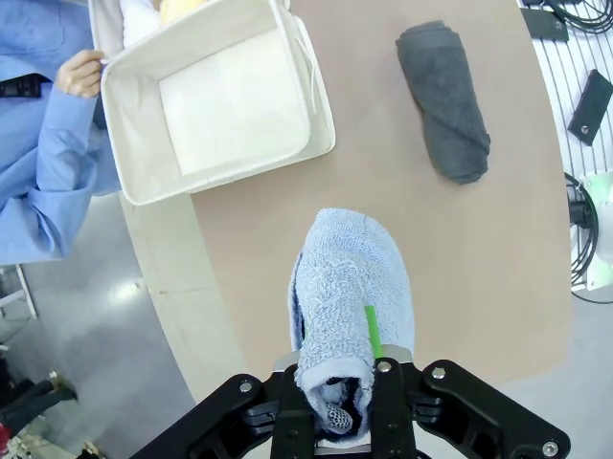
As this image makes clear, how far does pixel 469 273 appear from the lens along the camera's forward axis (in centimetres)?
48.5

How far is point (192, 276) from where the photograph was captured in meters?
1.666

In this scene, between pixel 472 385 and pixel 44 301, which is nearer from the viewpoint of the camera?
pixel 472 385

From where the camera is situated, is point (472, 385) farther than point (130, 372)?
No

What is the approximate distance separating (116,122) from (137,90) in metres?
0.078

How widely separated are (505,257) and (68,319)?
9.027 feet

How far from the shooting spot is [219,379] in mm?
1800

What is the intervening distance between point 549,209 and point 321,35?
0.428 metres

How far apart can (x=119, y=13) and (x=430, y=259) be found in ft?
2.147

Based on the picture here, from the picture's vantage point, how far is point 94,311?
6.569 ft

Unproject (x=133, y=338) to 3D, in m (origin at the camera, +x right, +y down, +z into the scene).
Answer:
(-1.085, 0.662, 1.944)

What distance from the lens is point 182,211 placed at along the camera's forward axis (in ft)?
5.217

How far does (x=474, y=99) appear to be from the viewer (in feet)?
1.223

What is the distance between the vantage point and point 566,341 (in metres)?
0.463

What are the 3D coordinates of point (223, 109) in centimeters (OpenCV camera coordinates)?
(-12.9, -19.6, 51.4)

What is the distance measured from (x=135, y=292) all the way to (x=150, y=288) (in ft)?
0.484

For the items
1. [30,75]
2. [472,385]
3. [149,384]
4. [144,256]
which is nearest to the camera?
[472,385]

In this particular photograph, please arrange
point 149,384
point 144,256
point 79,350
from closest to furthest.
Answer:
point 144,256 < point 149,384 < point 79,350

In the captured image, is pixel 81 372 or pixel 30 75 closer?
pixel 30 75

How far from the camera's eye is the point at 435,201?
1.555ft

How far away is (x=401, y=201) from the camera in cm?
48.7

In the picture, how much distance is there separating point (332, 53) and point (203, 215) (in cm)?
33.6

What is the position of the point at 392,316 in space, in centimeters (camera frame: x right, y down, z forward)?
(4.3, 4.1, 16.4)
